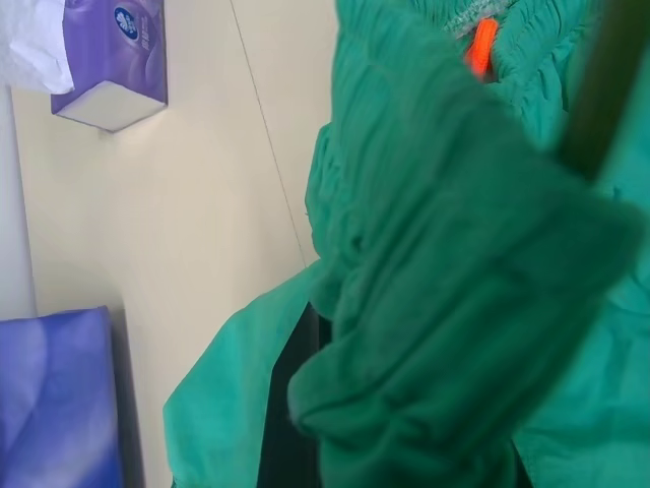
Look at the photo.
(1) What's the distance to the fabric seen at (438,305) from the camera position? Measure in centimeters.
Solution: That's 8.2 centimeters.
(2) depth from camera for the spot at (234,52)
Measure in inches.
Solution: Maybe 12.9 inches.
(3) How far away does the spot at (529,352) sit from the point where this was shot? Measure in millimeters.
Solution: I'd say 85 millimeters.
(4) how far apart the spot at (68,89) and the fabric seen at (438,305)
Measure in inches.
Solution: roughly 14.9 inches
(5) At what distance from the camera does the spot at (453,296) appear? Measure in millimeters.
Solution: Roughly 83 millimeters.
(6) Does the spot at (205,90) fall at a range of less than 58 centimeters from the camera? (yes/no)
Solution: Yes
